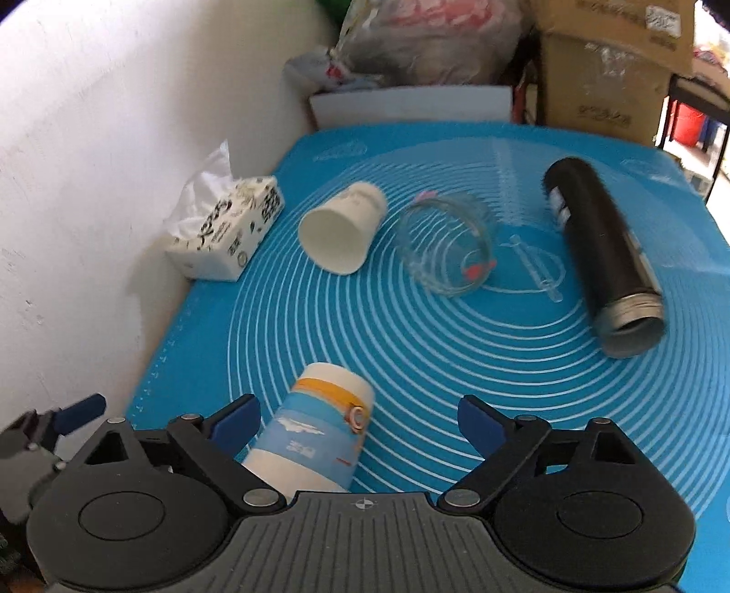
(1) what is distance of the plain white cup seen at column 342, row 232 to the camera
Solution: 11.4 inches
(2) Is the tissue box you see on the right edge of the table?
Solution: No, the tissue box is on the left side, by the wall.
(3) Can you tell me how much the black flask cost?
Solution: I can't tell its price.
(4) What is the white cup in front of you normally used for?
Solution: Holding drinks
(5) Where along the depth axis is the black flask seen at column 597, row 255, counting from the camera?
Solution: 8.4 inches
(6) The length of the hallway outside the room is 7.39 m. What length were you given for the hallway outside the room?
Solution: 7.39 m
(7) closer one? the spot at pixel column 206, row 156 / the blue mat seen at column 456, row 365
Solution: The blue mat seen at column 456, row 365
